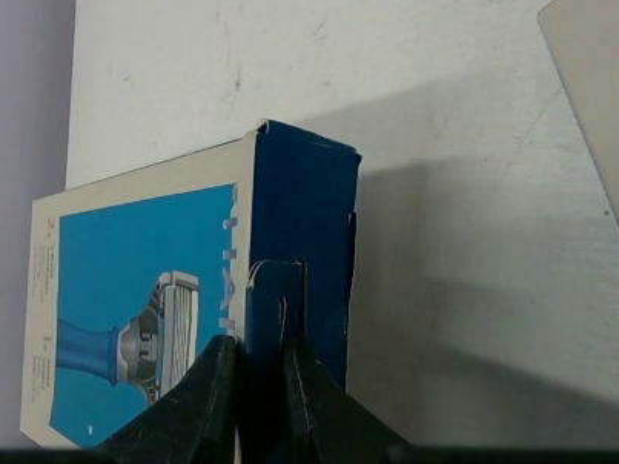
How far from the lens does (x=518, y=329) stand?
154 millimetres

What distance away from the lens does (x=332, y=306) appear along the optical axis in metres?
0.147

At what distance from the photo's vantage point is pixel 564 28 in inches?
4.42

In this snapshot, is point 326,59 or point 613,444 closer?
point 613,444

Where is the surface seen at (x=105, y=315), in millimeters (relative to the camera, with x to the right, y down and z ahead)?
(-73, 30, 209)

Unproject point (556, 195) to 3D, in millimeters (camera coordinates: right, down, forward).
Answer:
(58, -8, 149)

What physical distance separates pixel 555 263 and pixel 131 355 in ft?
0.420

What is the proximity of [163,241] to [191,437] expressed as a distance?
0.339ft

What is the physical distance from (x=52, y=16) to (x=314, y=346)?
51.0 centimetres

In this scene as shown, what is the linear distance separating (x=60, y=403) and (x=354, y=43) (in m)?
0.179

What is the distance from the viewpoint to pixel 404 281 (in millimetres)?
186

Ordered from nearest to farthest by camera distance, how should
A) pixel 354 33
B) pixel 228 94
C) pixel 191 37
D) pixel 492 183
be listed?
1. pixel 492 183
2. pixel 354 33
3. pixel 228 94
4. pixel 191 37

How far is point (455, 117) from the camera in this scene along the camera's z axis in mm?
175

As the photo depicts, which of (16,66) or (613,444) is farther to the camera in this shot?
(16,66)

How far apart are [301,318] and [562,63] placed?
7.4 centimetres

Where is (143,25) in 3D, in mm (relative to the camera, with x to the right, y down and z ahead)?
(-103, -128, 374)

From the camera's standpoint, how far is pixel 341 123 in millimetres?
215

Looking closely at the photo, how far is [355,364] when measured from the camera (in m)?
0.201

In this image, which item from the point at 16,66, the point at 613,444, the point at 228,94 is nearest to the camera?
the point at 613,444

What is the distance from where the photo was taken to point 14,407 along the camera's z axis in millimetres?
532

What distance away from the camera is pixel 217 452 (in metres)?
0.088

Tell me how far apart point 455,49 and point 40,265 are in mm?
197
